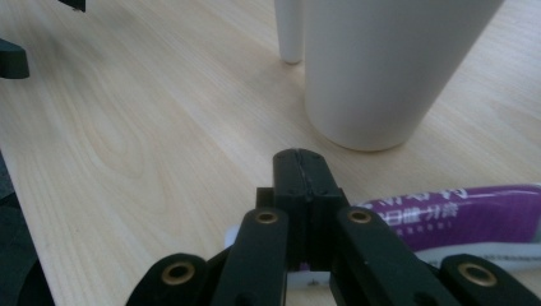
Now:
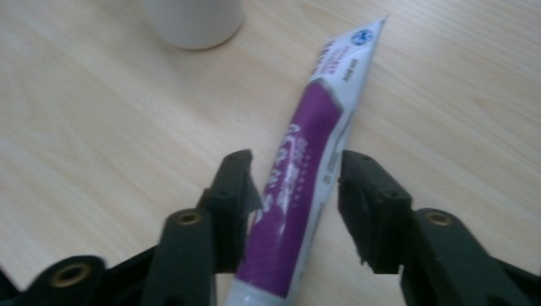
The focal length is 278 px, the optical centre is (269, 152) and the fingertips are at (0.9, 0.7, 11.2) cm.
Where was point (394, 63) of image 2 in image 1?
out of view
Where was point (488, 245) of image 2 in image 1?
out of view
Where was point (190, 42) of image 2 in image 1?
[347, 142]
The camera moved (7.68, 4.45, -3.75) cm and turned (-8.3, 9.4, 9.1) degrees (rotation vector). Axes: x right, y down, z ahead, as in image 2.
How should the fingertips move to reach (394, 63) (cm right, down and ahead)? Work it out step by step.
In image 1: out of view, so can't triangulate
Depth by eye ≈ 19.7 cm
Right of the camera = (x - centre x) × depth / focal length = (394 - 269) × 19.7 / 278 = 8.9 cm
Down from the camera = (y - centre y) × depth / focal length = (63 - 152) × 19.7 / 278 = -6.3 cm
Offset = (right, down, depth) - fingertips = (8.9, -6.3, 19.7) - (0.9, 0.7, 11.2) = (8.0, -7.0, 8.5) cm
Would the fingertips close on that exact spot? no
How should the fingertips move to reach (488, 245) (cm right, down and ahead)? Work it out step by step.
In image 1: out of view, so can't triangulate
Depth by eye ≈ 15.0 cm
Right of the camera = (x - centre x) × depth / focal length = (488 - 269) × 15.0 / 278 = 11.8 cm
Down from the camera = (y - centre y) × depth / focal length = (245 - 152) × 15.0 / 278 = 5.0 cm
Offset = (right, down, depth) - fingertips = (11.8, 5.0, 15.0) - (0.9, 0.7, 11.2) = (10.9, 4.3, 3.8) cm
Would the fingertips close on that exact spot? no
